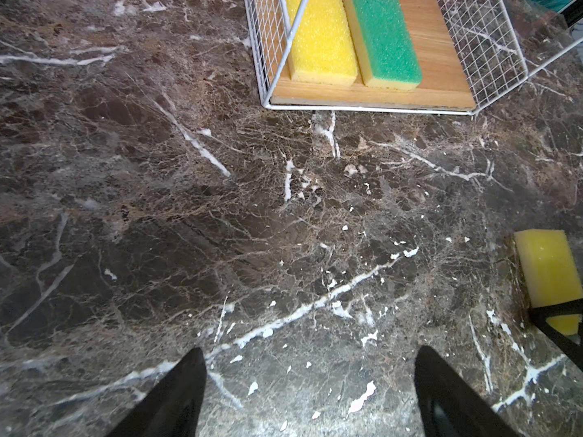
please estimate depth for point x=42, y=397
Use centimeters. Digits only. Answer: 17.8
please estimate depth for point x=435, y=258
Use centimeters. Digits only. Answer: 29.3
please estimate depth for point x=471, y=382
Use centimeters. Digits only. Answer: 27.1
please estimate depth for point x=512, y=205
Use centimeters. Digits only. Answer: 35.3
